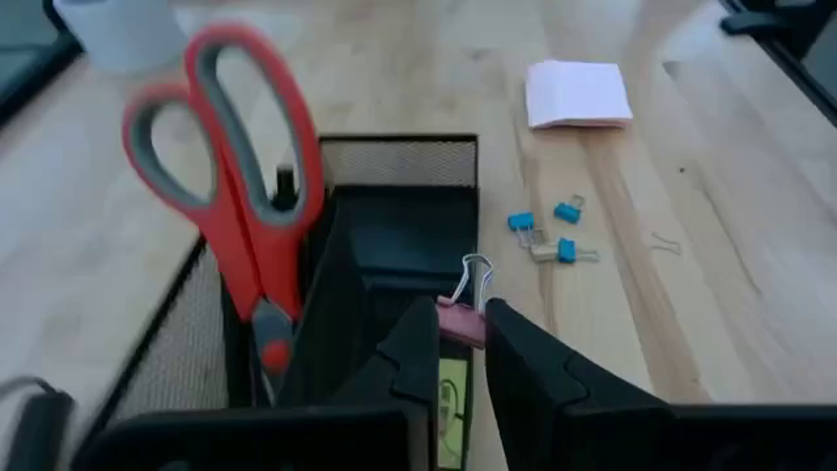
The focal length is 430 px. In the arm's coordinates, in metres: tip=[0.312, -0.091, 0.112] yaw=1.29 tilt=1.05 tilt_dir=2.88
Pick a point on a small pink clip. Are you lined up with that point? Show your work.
Small pink clip: pixel (458, 322)
Where the gripper would land if it went straight down: (454, 442)
Offset right in the image ≈ -0.001 m
Offset up in the image ≈ -0.007 m, after correcting for the viewing angle (in raw pixels, the point is above the landing spot)
Image right, in the arm's axes = (cos(yaw), sin(yaw)) = (cos(1.29), sin(1.29)) = (0.277, 0.961)
Image up, in the arm's axes = (-sin(yaw), cos(yaw)) = (-0.961, 0.277)
Move = offset right × image right + offset up × image up = -0.001 × (0.277, 0.961) + (-0.007) × (-0.961, 0.277) = (0.006, -0.003) m
Target = tip + move = (0.312, -0.091) + (0.006, -0.003) = (0.318, -0.094) m
Distance to move = √(0.006² + (-0.003)²) = 0.007 m
Lined up (within 0.02 m)? 0.007 < 0.02, so yes
